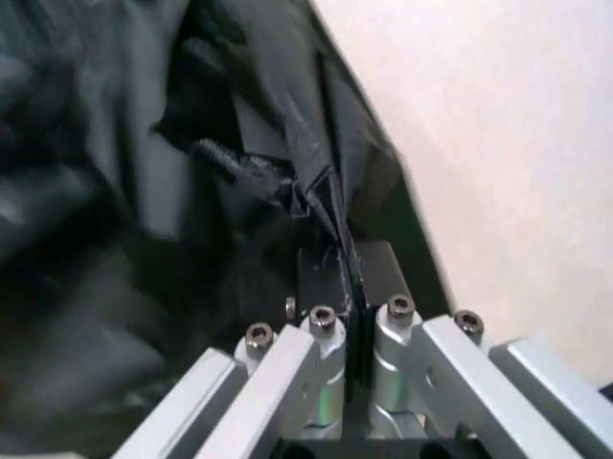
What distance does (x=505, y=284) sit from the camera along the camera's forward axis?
39.4 centimetres

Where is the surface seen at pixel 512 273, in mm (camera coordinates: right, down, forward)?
(265, 39, 390)

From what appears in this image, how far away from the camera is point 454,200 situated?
354 mm

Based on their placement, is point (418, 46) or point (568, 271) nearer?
point (418, 46)

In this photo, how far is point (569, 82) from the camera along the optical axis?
321mm

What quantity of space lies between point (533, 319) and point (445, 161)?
227 mm

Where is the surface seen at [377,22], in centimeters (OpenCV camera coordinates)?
(7.1, -15.0, 29.3)

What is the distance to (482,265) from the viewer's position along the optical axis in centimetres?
38.3

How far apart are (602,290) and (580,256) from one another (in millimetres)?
60

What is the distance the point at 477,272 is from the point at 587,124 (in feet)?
0.54

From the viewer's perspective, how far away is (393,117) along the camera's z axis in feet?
1.05

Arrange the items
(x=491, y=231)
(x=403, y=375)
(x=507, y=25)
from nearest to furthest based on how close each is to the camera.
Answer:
1. (x=403, y=375)
2. (x=507, y=25)
3. (x=491, y=231)

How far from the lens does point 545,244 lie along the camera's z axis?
379 mm

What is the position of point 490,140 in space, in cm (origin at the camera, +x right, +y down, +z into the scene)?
(20.4, -7.6, 33.5)

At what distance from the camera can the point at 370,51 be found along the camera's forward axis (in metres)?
0.30

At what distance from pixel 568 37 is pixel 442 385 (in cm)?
37.4

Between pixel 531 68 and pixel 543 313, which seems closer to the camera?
pixel 531 68

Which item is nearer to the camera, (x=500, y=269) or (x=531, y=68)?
(x=531, y=68)

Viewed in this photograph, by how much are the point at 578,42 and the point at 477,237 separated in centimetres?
17.4

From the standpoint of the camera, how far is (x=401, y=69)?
12.10 inches

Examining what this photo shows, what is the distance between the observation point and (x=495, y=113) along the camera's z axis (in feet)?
1.07

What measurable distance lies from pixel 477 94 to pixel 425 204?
0.10 meters

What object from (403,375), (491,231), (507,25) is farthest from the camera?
(491,231)
